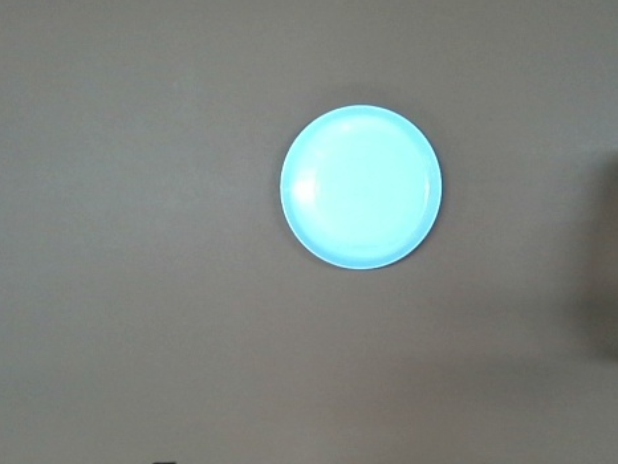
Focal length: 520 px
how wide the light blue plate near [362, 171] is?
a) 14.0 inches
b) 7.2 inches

b

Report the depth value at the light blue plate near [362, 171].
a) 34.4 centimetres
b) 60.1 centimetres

b

